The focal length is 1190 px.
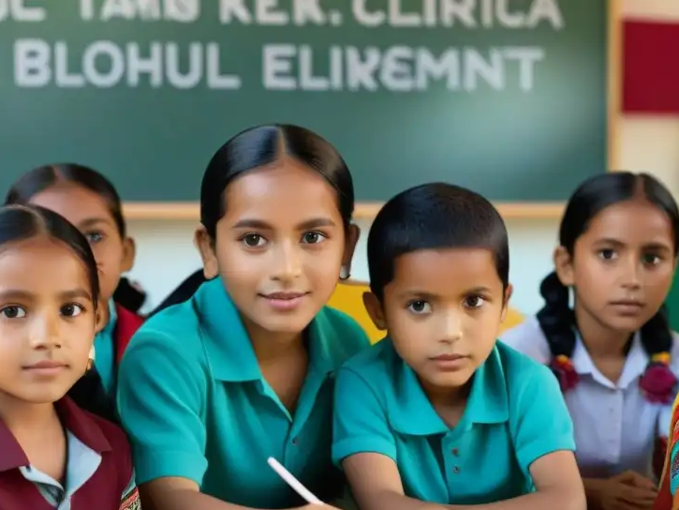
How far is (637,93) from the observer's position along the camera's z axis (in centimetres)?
336

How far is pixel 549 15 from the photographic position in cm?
331

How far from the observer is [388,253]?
4.89 feet

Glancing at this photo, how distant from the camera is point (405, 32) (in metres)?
3.27

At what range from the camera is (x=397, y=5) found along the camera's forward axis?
3.27 meters

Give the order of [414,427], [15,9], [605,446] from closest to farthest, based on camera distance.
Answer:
[414,427] → [605,446] → [15,9]

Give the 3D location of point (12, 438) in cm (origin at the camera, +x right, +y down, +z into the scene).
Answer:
(-31, 17, 114)

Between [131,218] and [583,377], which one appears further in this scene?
[131,218]

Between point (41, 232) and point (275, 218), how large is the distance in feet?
1.03

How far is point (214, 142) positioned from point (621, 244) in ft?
5.10

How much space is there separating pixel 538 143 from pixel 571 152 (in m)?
0.10

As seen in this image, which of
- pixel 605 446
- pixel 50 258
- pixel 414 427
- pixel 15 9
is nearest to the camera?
pixel 50 258

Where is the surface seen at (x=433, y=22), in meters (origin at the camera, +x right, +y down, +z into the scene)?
(0.26, -0.64, 3.28)

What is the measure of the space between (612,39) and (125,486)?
2.46 meters

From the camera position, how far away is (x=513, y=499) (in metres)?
1.38

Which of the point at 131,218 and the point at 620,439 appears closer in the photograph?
the point at 620,439

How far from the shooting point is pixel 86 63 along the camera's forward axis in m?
3.15

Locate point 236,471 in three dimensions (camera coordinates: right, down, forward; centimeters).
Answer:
(-13, 27, 147)

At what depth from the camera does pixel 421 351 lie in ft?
4.69

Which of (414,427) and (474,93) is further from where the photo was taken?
(474,93)

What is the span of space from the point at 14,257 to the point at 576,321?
111cm

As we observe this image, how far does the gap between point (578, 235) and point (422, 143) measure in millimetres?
1357

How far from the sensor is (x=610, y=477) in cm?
181
